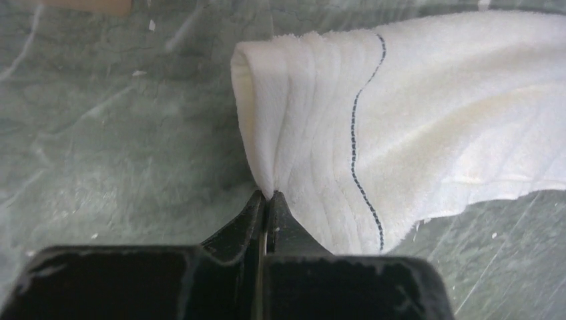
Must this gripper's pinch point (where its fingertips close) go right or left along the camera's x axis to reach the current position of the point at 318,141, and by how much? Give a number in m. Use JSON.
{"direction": "right", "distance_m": 0.028}

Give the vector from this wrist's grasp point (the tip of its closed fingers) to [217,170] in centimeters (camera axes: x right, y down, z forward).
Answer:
(-2.9, -1.3, 0.6)

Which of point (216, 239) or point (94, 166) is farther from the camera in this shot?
point (94, 166)

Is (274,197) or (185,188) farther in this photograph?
(185,188)

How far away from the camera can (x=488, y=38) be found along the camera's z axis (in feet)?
0.610

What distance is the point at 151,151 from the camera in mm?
139

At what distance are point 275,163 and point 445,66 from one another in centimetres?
12.8

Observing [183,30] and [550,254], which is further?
[550,254]

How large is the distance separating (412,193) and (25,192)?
229 millimetres

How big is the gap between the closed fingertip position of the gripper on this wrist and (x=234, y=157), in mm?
29

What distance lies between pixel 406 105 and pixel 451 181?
0.083 meters

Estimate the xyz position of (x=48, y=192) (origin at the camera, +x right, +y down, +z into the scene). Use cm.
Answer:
(-10.6, 1.4, 12.9)

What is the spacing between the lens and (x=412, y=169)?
0.683 feet

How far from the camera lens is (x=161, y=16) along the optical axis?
0.121 metres

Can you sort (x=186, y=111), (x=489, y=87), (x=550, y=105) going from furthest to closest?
(x=550, y=105) → (x=489, y=87) → (x=186, y=111)

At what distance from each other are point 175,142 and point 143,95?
2.6 centimetres

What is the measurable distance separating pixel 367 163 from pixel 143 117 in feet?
0.460

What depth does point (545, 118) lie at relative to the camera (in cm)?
23.5

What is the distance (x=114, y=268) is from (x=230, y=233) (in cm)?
5.6

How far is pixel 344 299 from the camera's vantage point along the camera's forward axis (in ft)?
0.100

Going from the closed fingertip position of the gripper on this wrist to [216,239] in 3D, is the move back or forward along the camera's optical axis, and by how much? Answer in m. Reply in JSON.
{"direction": "back", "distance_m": 0.066}

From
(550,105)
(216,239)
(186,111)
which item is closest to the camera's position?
(216,239)

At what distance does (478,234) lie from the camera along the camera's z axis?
28.1 centimetres

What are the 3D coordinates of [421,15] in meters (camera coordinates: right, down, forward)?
(0.082, -0.087, 0.168)

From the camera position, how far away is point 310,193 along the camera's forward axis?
190mm

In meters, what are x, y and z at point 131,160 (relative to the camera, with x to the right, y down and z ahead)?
(-0.072, -0.001, 0.137)

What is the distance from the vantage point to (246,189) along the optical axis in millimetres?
167
